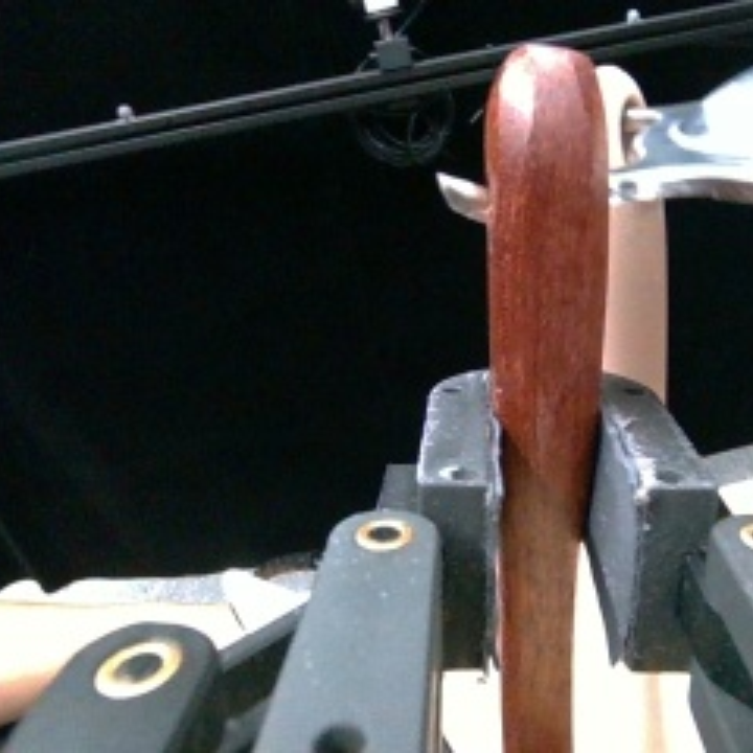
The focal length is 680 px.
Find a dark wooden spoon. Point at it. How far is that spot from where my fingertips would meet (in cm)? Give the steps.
Where the fingertips would meet: at (523, 416), depth ≈ 11.2 cm
Dark wooden spoon: at (544, 268), depth ≈ 8.2 cm
Ahead = object depth - fingertip depth = 8.2 - 11.2 = -3.0 cm
Right of the fingertips ≈ 0.0 cm
Down from the fingertips ≈ -1.9 cm
Straight-line distance = sqrt(ahead^2 + right^2 + down^2) = sqrt((-3.0)^2 + 0.0^2 + (-1.9)^2) = 3.6 cm
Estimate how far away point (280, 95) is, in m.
0.88
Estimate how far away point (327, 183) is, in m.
0.98
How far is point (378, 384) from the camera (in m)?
1.15
